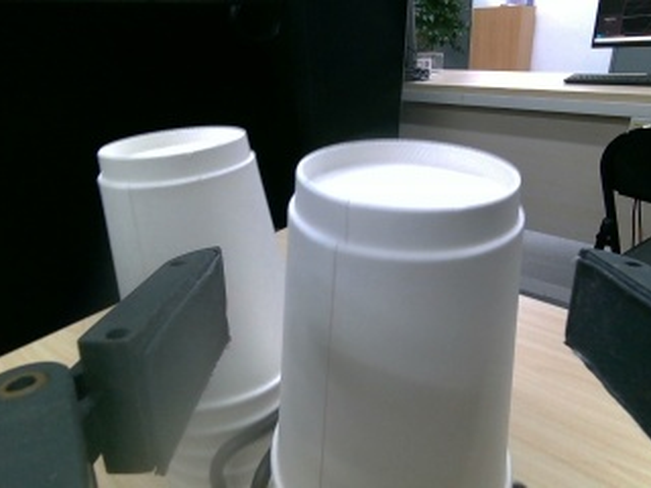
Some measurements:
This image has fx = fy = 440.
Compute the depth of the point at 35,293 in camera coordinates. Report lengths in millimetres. The camera is 943mm from the point at 35,293.
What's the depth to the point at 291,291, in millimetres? It's 121mm away.
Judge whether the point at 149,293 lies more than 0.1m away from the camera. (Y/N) N
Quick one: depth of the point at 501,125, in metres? 1.45m, roughly.
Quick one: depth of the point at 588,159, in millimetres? It's roughly 1282mm from the lens.
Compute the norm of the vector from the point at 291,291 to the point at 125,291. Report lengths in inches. About 4in.
